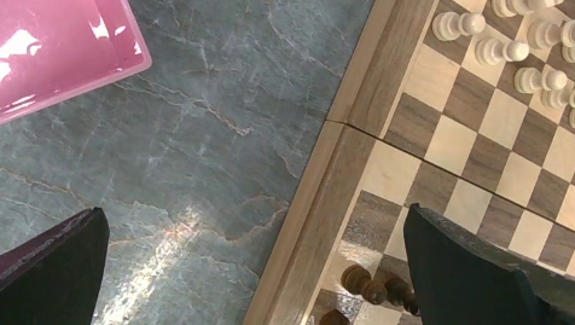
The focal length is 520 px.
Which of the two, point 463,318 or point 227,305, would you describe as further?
point 227,305

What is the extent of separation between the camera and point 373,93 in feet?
0.935

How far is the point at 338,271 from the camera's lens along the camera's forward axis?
294mm

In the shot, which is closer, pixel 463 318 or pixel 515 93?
pixel 463 318

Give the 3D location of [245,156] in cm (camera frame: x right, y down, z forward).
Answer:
(-2.3, -0.3, 28.7)

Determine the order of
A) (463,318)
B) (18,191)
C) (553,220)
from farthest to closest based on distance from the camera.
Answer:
1. (553,220)
2. (18,191)
3. (463,318)

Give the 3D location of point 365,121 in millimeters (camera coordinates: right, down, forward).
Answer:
(42, -22, 285)

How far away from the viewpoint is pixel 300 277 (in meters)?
0.284

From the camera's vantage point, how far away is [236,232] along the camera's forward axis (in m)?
0.292

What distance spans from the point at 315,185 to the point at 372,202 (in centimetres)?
3.4

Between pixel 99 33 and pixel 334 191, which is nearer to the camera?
pixel 99 33

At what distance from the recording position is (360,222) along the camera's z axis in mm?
294

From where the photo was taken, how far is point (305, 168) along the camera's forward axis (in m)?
0.303

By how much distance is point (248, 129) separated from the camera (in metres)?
0.285

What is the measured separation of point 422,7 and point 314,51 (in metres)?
0.063

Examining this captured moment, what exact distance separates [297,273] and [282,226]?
0.032 m

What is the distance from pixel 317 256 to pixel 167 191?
0.289ft

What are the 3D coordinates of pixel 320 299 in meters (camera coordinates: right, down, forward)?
(0.018, 0.076, 0.292)

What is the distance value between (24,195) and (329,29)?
0.182 meters

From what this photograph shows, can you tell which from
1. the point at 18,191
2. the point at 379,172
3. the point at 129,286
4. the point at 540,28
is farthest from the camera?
the point at 540,28

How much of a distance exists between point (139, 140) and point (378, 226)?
0.140 m

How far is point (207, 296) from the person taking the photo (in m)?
0.291

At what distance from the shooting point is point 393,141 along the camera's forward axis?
0.963 ft
